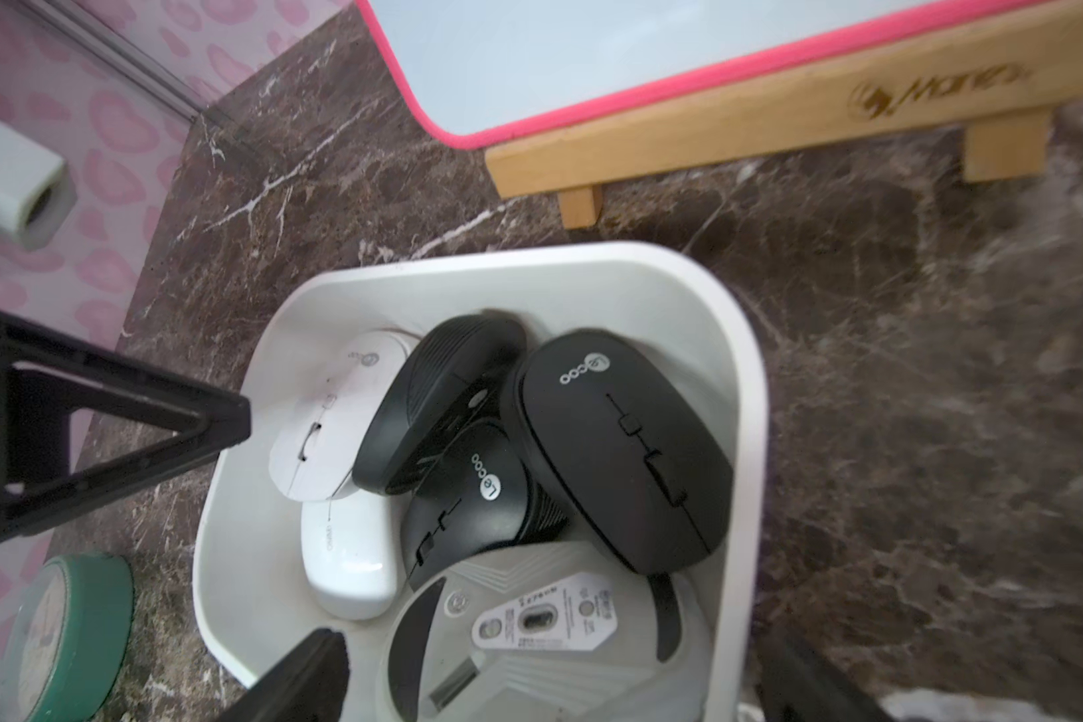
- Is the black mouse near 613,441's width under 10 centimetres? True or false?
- True.
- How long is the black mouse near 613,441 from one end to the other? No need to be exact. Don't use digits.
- Nine centimetres.
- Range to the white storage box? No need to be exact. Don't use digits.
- Fifteen centimetres.
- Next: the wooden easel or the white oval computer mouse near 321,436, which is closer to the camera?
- The wooden easel.
